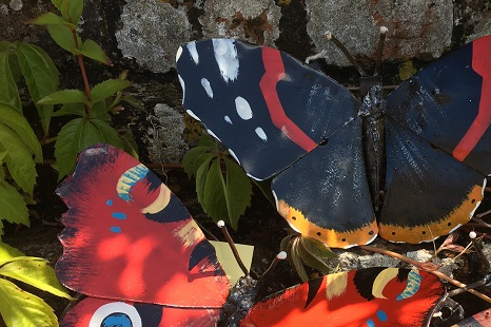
real length of the green leaf at [38, 77]?
Options: 1.9 cm | 4.0 cm | 8.6 cm | 0.9 cm
8.6 cm
Checking: how far is the green leaf at [38, 77] from my camera right now?
Options: 204.1 cm | 103.2 cm | 52.2 cm | 26.4 cm
103.2 cm
